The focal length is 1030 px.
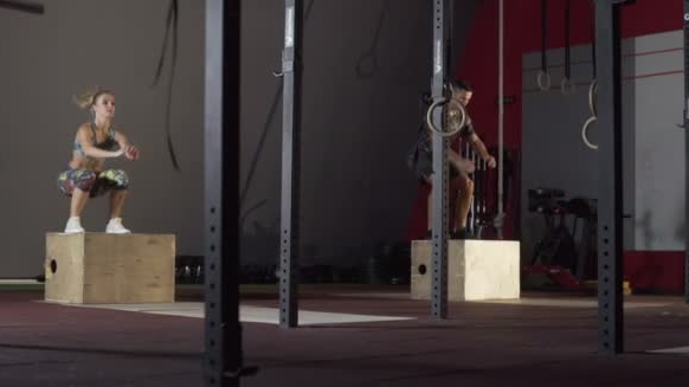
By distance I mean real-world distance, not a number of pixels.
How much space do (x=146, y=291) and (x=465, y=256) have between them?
6.77 feet

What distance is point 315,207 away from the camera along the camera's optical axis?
10.0m

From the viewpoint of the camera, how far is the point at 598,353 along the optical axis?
325 cm

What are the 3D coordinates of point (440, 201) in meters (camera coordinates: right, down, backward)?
(0.44, 0.04, -4.65)

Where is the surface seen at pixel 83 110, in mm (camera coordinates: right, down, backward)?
(-2061, -654, -8112)

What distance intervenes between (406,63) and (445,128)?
5.58 m

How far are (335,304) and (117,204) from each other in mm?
1443

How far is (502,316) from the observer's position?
198 inches

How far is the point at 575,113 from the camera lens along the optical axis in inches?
384

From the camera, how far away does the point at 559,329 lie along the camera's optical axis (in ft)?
13.8

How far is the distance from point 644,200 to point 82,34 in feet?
16.8

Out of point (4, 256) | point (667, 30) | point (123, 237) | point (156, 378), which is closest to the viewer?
point (156, 378)

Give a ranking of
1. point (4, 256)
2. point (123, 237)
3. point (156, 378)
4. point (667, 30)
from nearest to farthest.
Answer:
point (156, 378), point (123, 237), point (4, 256), point (667, 30)

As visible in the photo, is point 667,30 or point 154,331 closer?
point 154,331

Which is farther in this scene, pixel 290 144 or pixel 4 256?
pixel 4 256

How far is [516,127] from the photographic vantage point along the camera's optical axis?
1022 cm

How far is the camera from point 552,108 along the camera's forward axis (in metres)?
9.94

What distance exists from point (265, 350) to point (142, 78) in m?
5.57

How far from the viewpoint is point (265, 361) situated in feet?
9.55

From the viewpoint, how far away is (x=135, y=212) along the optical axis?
8.69 metres

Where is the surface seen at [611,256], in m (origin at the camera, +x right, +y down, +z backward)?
(0.84, 0.20, -3.24)

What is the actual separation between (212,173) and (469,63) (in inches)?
340

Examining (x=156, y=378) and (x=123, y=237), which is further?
(x=123, y=237)
